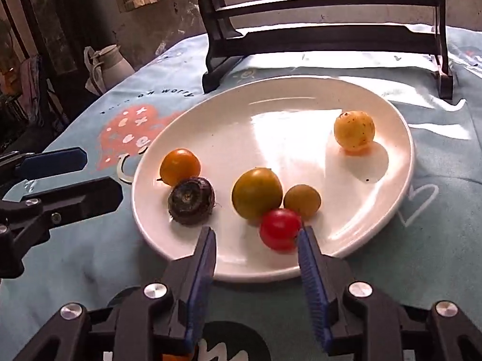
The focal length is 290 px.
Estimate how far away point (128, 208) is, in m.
0.284
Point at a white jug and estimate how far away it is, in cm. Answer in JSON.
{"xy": [108, 68], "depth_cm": 92.1}
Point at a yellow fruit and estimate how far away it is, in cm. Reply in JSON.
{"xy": [256, 192], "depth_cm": 21.0}
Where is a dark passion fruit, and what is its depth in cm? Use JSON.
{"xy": [192, 199], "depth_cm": 23.3}
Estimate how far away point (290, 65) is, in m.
0.435
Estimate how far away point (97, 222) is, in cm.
27.4
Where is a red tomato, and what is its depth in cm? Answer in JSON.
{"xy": [280, 225], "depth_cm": 19.0}
